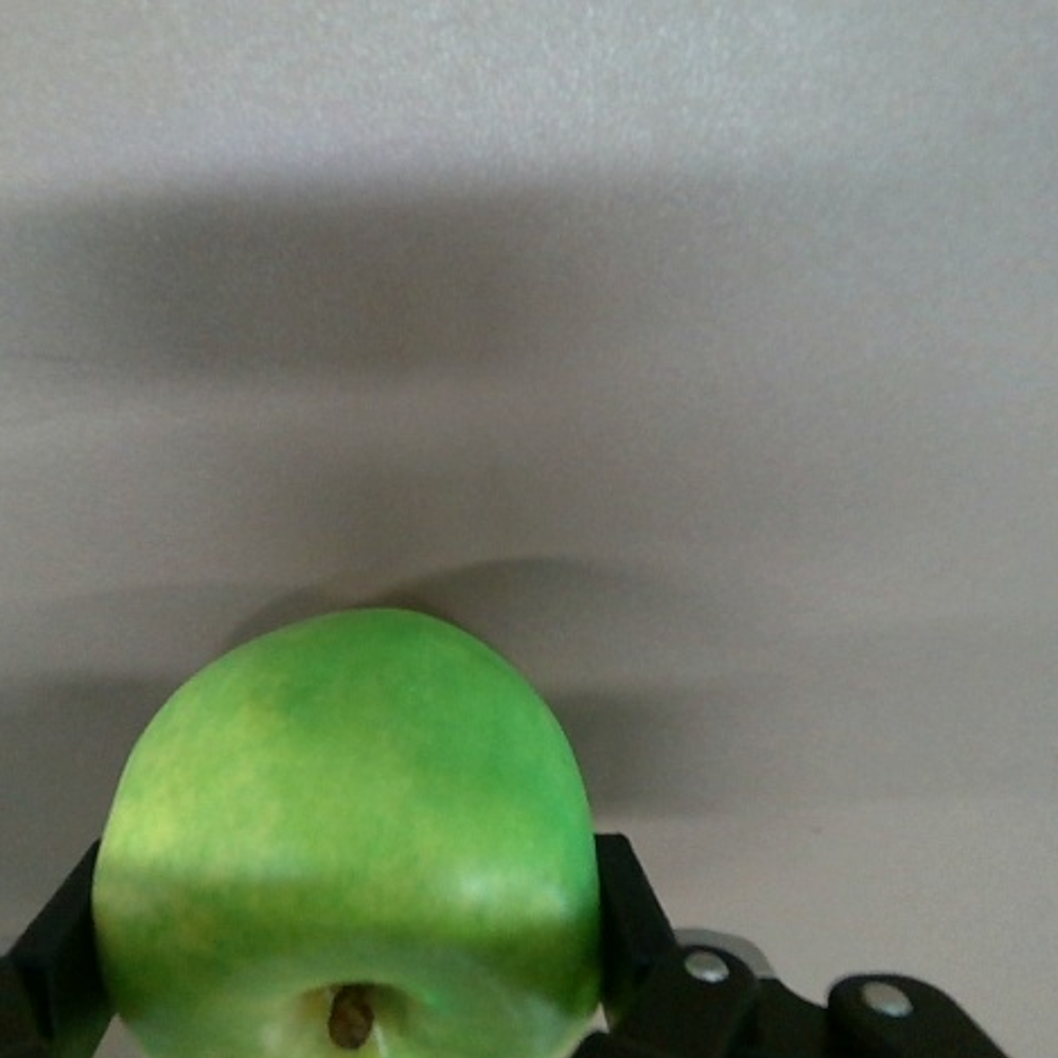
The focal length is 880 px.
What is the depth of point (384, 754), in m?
0.118
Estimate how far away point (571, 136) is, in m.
0.133
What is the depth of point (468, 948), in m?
0.113
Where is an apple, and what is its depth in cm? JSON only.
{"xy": [348, 889], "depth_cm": 11.1}
